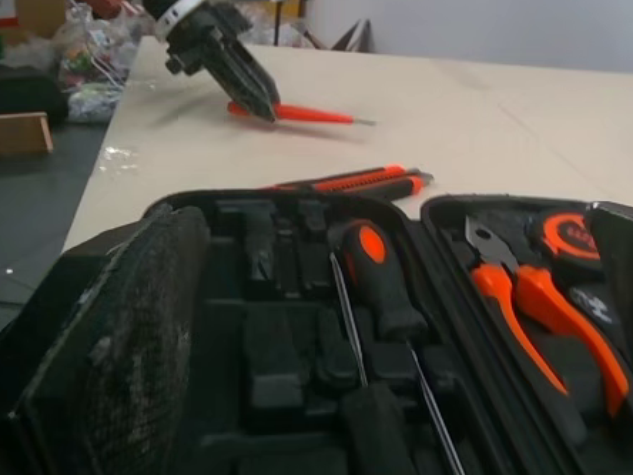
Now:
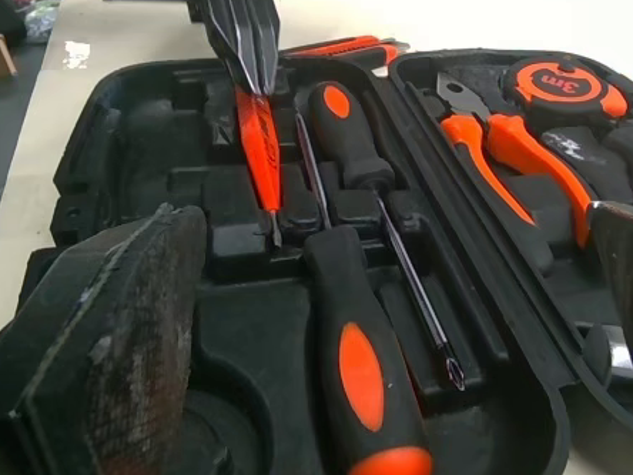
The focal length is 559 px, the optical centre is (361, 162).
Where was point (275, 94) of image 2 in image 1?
[311, 230]
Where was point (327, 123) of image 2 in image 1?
[362, 267]
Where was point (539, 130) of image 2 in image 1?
[566, 285]
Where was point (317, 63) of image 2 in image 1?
[352, 200]
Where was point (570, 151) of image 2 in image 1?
[598, 312]
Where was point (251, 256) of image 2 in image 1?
[289, 408]
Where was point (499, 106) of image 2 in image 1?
[527, 256]
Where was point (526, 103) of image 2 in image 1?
[553, 256]
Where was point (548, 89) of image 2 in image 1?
[573, 242]
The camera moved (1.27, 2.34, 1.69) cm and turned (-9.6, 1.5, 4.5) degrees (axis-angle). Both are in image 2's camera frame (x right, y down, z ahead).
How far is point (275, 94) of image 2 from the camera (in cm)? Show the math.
In image 1: (311, 230)
Lens distortion: small
Corrected for the turn = (311, 230) rotated by (9.6, -1.5, -4.5) degrees = (298, 140)
Shift in y = 140 - 94 = 46 px
Pixels from centre = 140 - 162 = -22 px
Depth = (focal length · move down - pixels from centre · move ahead) / shift = (559 · 2.34 - (-22) · 1.69) / 46 = (1308.06 - (-37.18)) / 46 = 1345.24 / 46 = 29.2 cm
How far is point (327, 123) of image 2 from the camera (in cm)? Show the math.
In image 1: (362, 267)
Lens distortion: small
Corrected for the turn = (362, 267) rotated by (9.6, -1.5, -4.5) degrees = (352, 172)
Shift in y = 172 - 123 = 49 px
Pixels from centre = 172 - 162 = 10 px
Depth = (focal length · move down - pixels from centre · move ahead) / shift = (559 · 2.34 - 10 · 1.69) / 49 = (1308.06 - 16.9) / 49 = 1291.16 / 49 = 26.4 cm
